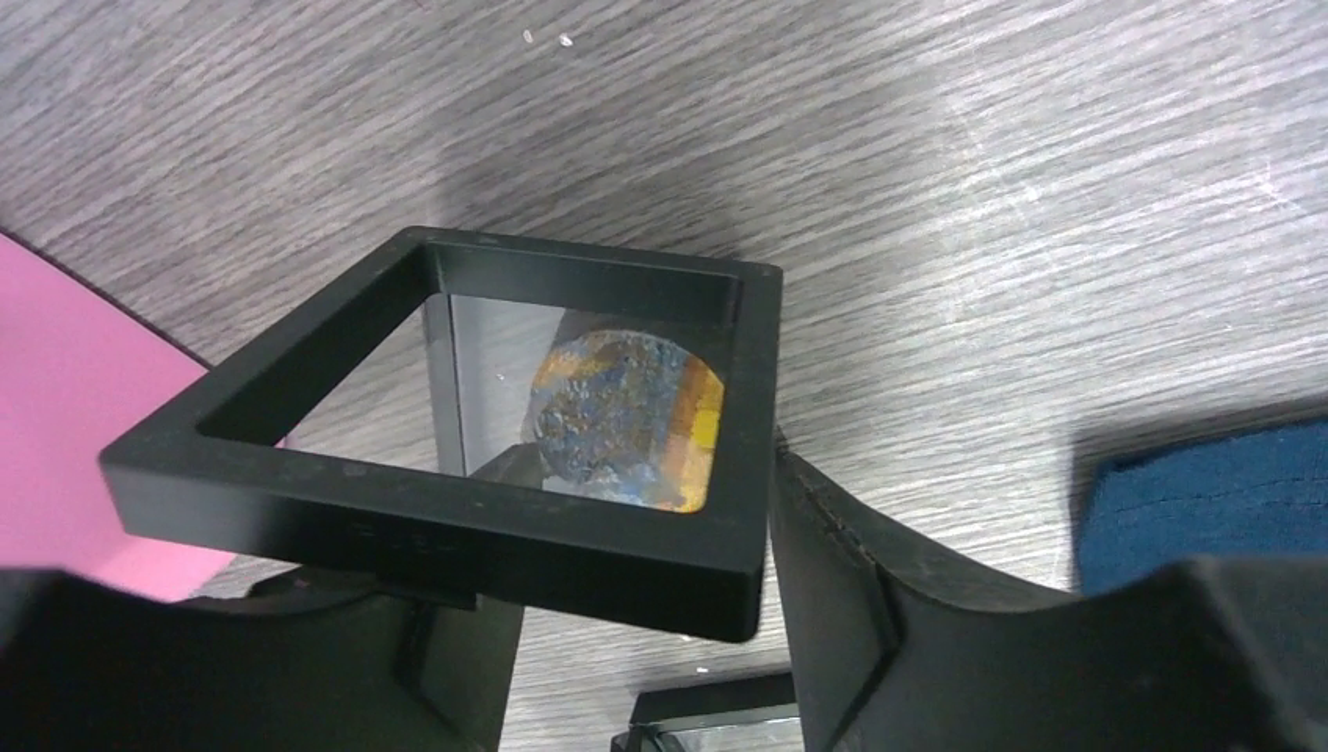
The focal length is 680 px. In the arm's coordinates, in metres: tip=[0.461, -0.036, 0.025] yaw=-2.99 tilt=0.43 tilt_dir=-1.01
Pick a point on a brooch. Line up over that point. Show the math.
Brooch: at (627, 414)
Where the gripper would land: (654, 447)
Offset right in the picture ≈ 0.001 m
Offset up in the picture ≈ 0.026 m
Picture right, in the arm's axes = (cos(yaw), sin(yaw)) = (cos(-2.99), sin(-2.99)) = (-0.989, -0.151)
Picture up, in the arm's axes = (-sin(yaw), cos(yaw)) = (0.151, -0.989)
Move = offset right × picture right + offset up × picture up = 0.001 × (-0.989, -0.151) + 0.026 × (0.151, -0.989) = (0.003, -0.026) m
Goal = tip + move = (0.461, -0.036) + (0.003, -0.026) = (0.464, -0.062) m
Distance to move = √(0.003² + (-0.026)²) = 0.026 m
Already lined up (within 0.02 m)? 0.026 ≥ 0.02, so no
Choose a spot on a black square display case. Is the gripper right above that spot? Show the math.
Black square display case: at (472, 535)
Where the gripper would land: (654, 447)
Offset right in the picture ≈ -0.004 m
Offset up in the picture ≈ 0.038 m (as if seen from straight overhead; perspective puts the point's pixel below the landing spot)
Picture right, in the arm's axes = (cos(yaw), sin(yaw)) = (cos(-2.99), sin(-2.99)) = (-0.989, -0.151)
Picture up, in the arm's axes = (-sin(yaw), cos(yaw)) = (0.151, -0.989)
Move = offset right × picture right + offset up × picture up = -0.004 × (-0.989, -0.151) + 0.038 × (0.151, -0.989) = (0.010, -0.037) m
Goal = tip + move = (0.461, -0.036) + (0.010, -0.037) = (0.471, -0.073) m
Distance to move = √(0.010² + (-0.037)²) = 0.038 m
Lined up (within 0.02 m)? 0.038 ≥ 0.02, so no
